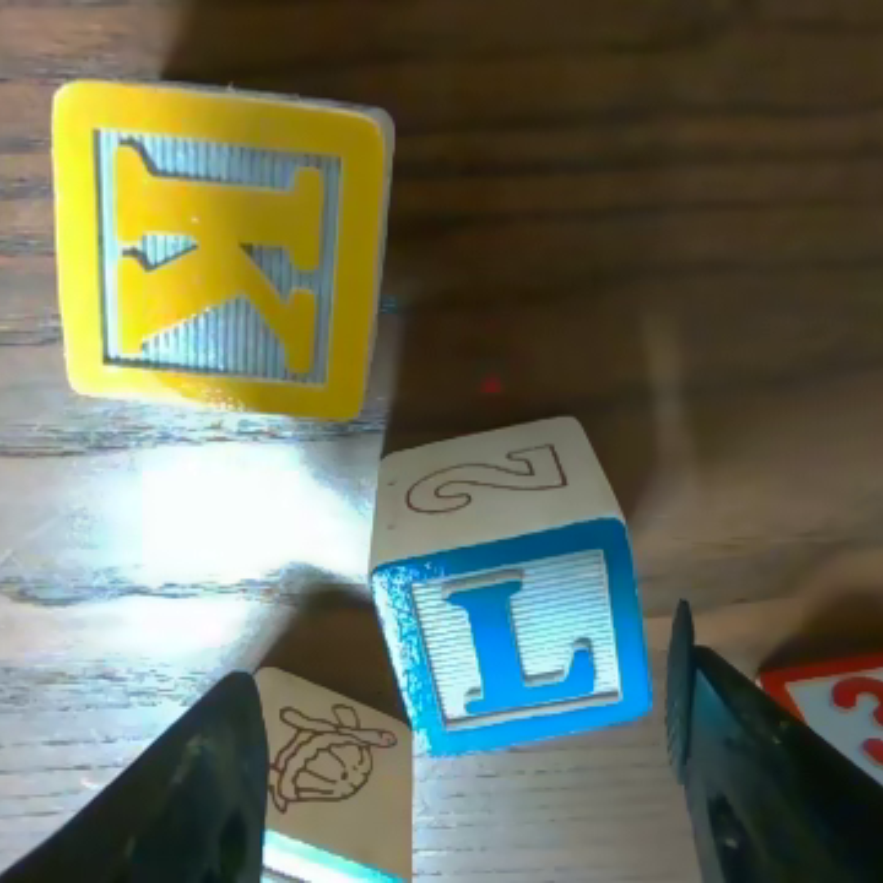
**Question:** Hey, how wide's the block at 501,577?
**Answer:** 1.1 in

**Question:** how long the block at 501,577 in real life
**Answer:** 1.6 in

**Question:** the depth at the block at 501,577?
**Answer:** 3.6 in

